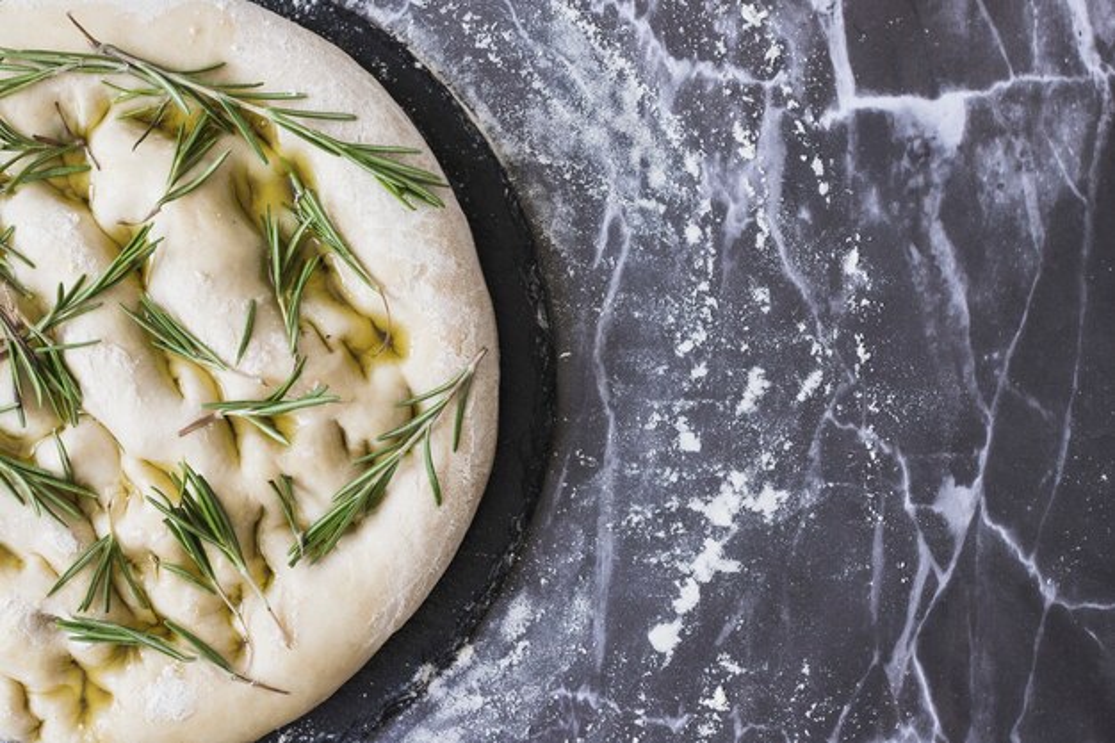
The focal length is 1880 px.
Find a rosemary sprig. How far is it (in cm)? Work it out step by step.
Position in the image: (152, 642)
Edges: (56, 619), (287, 692)
Size in the image = √((287 − 56)² + (692 − 619)²) = 242 px
Physical size ≈ 7.3 cm
Depth = focal length × physical size ÷ size in the image = 1880 × 7.3 ÷ 242 = 56.7 cm
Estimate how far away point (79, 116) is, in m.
0.569
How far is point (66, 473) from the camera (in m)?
0.565
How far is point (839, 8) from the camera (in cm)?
61.3
